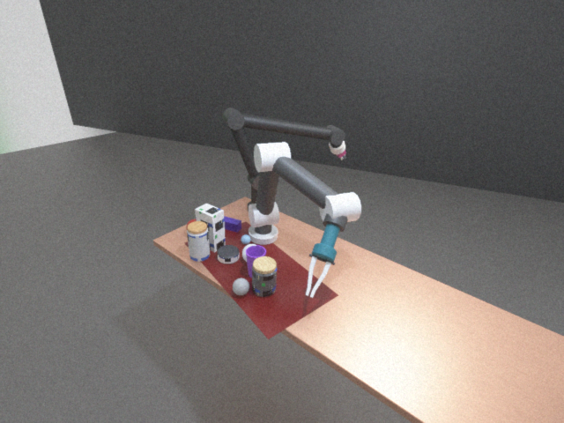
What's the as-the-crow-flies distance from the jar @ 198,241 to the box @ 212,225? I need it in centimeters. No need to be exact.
8 centimetres
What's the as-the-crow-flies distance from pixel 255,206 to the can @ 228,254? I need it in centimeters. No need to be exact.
22 centimetres
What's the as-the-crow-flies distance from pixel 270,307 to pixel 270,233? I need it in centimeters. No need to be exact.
38 centimetres
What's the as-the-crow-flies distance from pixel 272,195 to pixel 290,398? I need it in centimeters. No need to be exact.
105 centimetres
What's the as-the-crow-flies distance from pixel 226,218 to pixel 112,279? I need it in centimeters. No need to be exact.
131 centimetres
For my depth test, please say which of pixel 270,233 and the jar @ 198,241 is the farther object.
Pixel 270,233
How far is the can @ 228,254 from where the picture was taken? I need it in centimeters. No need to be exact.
122 centimetres
